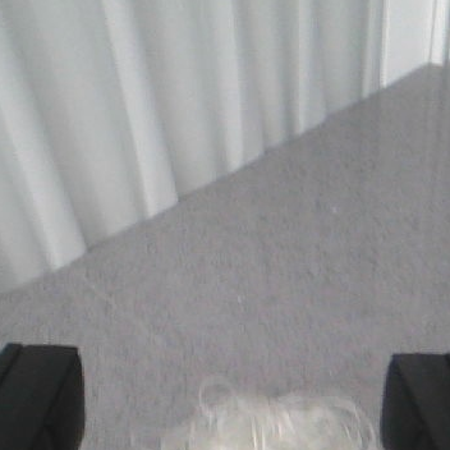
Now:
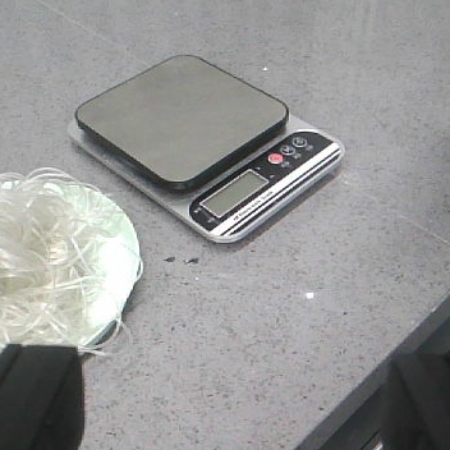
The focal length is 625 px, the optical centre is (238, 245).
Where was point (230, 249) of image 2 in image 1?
out of view
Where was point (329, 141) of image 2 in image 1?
out of view
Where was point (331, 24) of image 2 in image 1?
[423, 317]
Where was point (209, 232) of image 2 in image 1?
out of view
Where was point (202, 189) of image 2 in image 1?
out of view
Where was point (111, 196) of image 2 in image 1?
out of view
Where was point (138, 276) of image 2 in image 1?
out of view
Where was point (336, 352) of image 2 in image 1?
out of view
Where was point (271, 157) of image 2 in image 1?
out of view
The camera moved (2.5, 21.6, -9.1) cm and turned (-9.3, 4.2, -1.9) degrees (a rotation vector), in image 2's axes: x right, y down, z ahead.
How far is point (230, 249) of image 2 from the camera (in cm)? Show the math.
Match in image 1: out of view, so can't triangulate
Depth ≈ 45.8 cm
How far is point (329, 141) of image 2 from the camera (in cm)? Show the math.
Match in image 1: out of view, so can't triangulate
Depth ≈ 50.8 cm
